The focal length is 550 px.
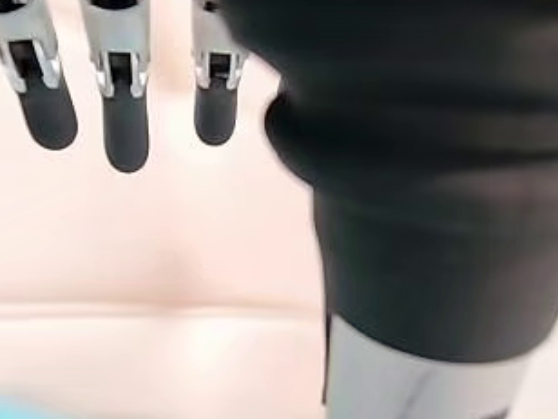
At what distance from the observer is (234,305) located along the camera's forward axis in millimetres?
351

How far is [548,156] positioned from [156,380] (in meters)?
0.26

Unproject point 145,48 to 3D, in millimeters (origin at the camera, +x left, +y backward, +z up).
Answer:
(39, -160, 46)

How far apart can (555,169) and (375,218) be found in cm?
1.7

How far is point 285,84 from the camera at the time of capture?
6.3 cm

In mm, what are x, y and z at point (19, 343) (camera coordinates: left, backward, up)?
(113, -222, -57)

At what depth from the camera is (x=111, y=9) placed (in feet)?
0.45

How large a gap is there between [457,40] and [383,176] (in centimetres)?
1.4

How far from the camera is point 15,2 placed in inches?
4.75

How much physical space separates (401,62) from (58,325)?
23.0 cm

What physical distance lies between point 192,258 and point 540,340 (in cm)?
27.7

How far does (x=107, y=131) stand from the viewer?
0.18 m

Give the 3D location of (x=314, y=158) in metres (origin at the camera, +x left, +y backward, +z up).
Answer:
(-0.003, -0.062, 0.006)

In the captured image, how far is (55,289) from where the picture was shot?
0.25m

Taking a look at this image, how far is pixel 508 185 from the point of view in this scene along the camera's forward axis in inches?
2.21

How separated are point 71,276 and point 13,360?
5.0 centimetres

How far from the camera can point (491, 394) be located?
0.07 metres

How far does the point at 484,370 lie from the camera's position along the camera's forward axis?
66mm
